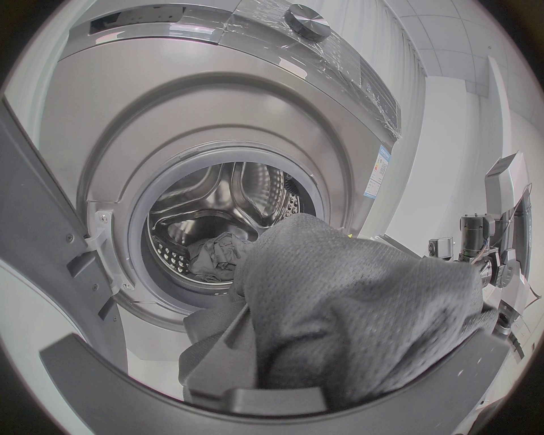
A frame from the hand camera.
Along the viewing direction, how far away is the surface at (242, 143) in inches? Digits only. 5.8
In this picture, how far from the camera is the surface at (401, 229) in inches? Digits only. 70.2
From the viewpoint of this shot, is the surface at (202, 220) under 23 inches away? Yes
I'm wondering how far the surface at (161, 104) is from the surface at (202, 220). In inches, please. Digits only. 15.5
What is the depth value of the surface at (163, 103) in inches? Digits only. 3.8
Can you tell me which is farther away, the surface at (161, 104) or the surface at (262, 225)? surface at (262, 225)
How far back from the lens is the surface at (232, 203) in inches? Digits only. 18.5
